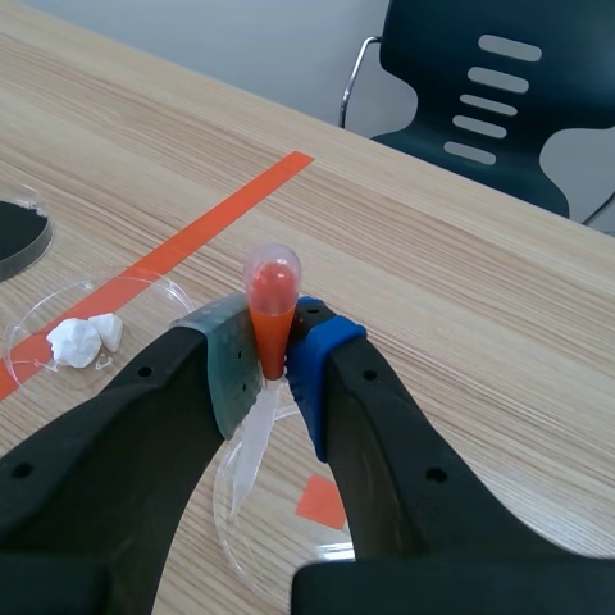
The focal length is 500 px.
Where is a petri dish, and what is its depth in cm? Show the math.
Location: (149, 301)
Edges: (19, 388), (149, 274)
Span in the image = √((149 - 19)² + (388 - 274)²) = 173 px
Real span ≈ 9.1 cm
Depth = focal length × real span / span in the image = 500 × 9.1 / 173 = 26.3 cm
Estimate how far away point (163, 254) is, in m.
0.306
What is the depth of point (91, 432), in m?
0.067
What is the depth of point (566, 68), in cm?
81.1
